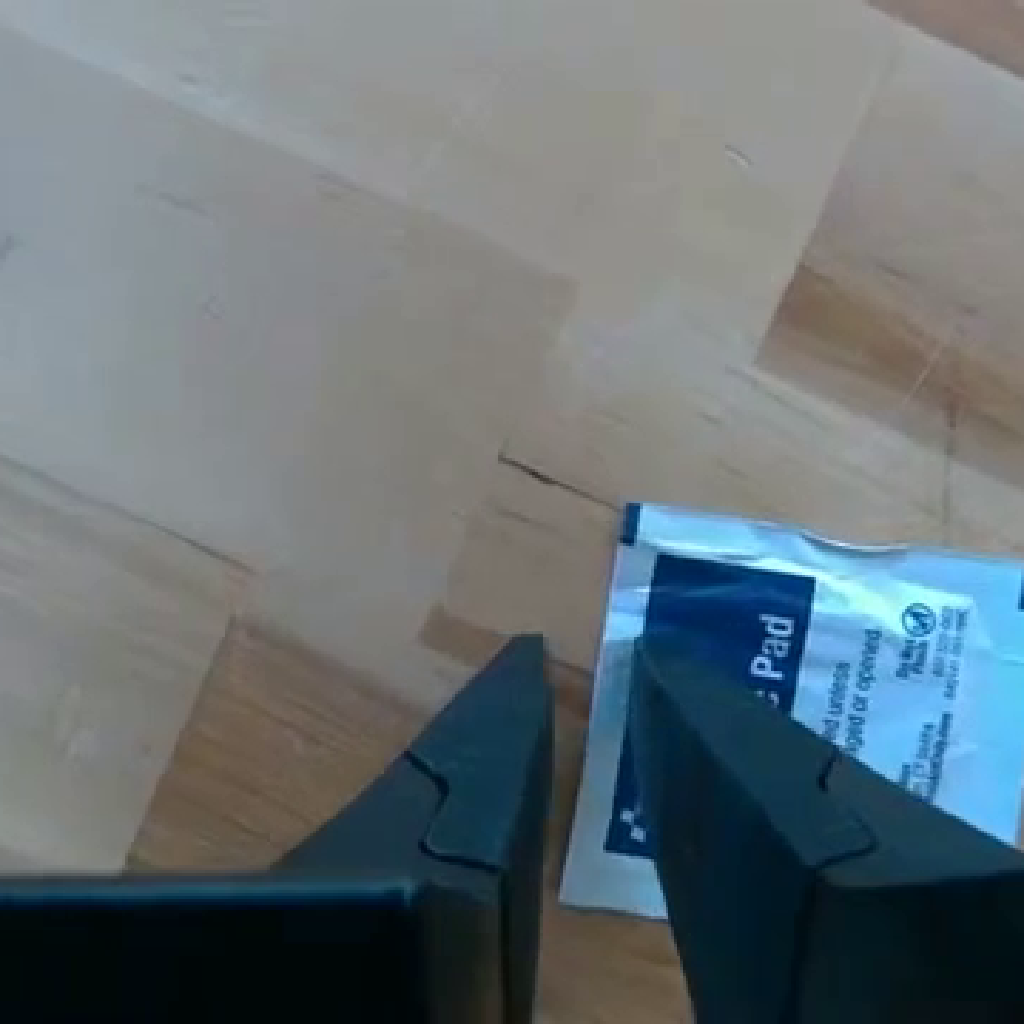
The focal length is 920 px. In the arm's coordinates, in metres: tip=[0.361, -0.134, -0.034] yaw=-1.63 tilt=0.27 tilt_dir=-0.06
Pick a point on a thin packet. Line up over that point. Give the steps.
Thin packet: at (886, 638)
Where the gripper would land: (606, 671)
Error right in the image ≈ 0.026 m
Error up in the image ≈ 0.009 m
Image right, in the arm's axes = (cos(yaw), sin(yaw)) = (cos(-1.63), sin(-1.63)) = (-0.059, -0.998)
Image up, in the arm's axes = (-sin(yaw), cos(yaw)) = (0.998, -0.059)
Move = error right × image right + error up × image up = 0.026 × (-0.059, -0.998) + 0.009 × (0.998, -0.059) = (0.007, -0.026) m
New position = tip + move = (0.361, -0.134) + (0.007, -0.026) = (0.368, -0.160) m
Length of the move = √(0.007² + (-0.026)²) = 0.027 m
Lined up to begin with (within 0.02 m)? 0.027 ≥ 0.02, so no
